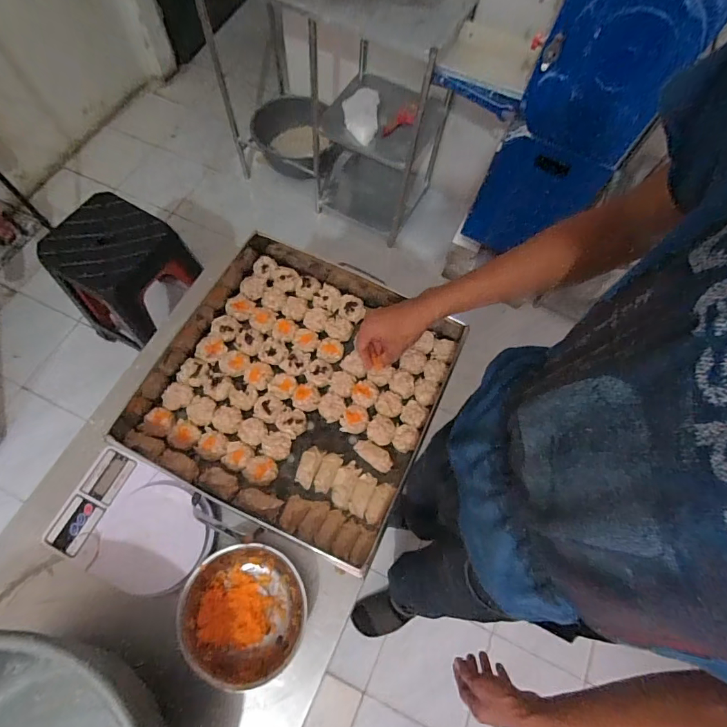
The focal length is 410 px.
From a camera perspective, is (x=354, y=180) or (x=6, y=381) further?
(x=354, y=180)

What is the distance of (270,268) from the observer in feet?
2.382

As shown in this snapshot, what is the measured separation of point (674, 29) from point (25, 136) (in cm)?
211.2

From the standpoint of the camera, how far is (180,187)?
1839 mm

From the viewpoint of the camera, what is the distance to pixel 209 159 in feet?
6.310

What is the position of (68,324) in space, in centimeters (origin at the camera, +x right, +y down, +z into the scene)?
(-111.3, -14.7, 153.6)

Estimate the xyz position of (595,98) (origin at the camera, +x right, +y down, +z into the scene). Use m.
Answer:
(0.574, -0.655, 1.008)

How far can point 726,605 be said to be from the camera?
0.218 metres

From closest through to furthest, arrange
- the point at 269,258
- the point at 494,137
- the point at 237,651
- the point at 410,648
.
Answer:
the point at 237,651
the point at 269,258
the point at 410,648
the point at 494,137

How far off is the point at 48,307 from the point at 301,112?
1271 mm

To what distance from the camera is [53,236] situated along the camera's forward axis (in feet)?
3.594

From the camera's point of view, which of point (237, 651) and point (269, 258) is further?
point (269, 258)

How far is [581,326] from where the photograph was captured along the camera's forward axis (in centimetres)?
36.6

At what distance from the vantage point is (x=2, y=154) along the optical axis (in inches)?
60.94

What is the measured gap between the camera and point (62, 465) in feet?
2.026

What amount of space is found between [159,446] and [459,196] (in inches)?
71.26

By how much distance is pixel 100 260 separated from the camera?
3.657 feet

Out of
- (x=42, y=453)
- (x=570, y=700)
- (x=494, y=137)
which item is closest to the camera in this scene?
(x=570, y=700)

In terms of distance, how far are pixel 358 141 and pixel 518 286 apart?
1.224 m

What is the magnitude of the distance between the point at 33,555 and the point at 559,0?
5.721 feet

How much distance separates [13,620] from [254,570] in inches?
12.28

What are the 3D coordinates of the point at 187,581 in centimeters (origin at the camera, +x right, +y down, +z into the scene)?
(-23.2, 28.8, 53.8)

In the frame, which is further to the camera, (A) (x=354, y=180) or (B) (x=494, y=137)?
(A) (x=354, y=180)
